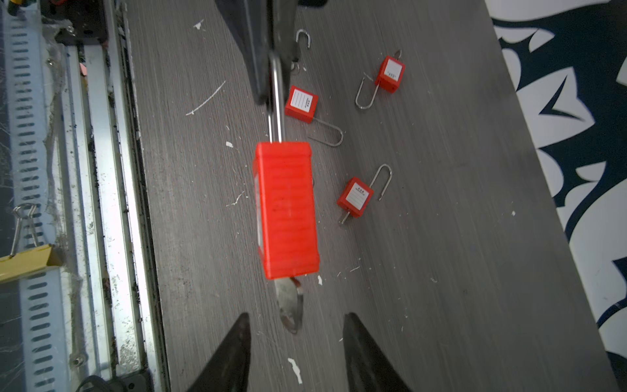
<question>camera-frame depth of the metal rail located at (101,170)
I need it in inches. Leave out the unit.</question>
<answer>11.4</answer>
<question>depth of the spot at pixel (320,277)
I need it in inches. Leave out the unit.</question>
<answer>12.7</answer>
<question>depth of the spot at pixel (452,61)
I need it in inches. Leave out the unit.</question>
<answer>17.4</answer>
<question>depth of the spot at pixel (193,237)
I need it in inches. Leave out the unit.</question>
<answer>11.8</answer>
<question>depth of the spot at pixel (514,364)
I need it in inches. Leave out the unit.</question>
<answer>14.2</answer>
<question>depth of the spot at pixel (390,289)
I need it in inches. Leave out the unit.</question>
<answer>13.4</answer>
